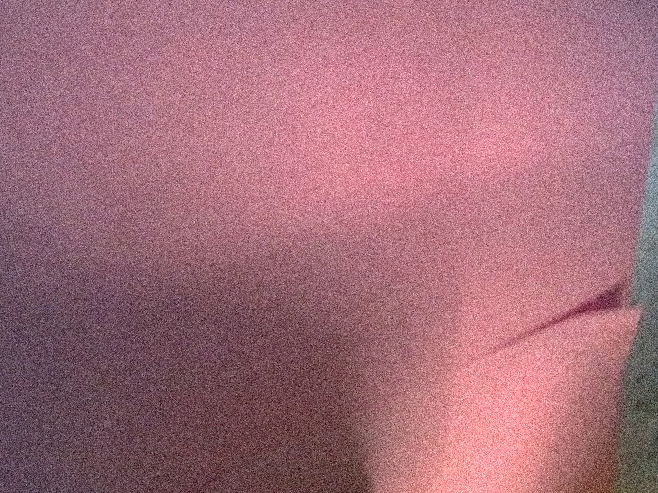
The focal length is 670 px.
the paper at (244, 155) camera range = 6.9 cm.
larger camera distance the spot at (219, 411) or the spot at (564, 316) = The spot at (564, 316).
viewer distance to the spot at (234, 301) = 7.2 cm.
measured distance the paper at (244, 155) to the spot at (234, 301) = 1.5 cm.
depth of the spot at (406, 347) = 8.6 cm.
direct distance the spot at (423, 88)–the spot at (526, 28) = 1.6 cm.
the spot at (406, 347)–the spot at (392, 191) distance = 2.1 cm.
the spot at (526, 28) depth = 8.2 cm.
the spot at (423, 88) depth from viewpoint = 7.7 cm.
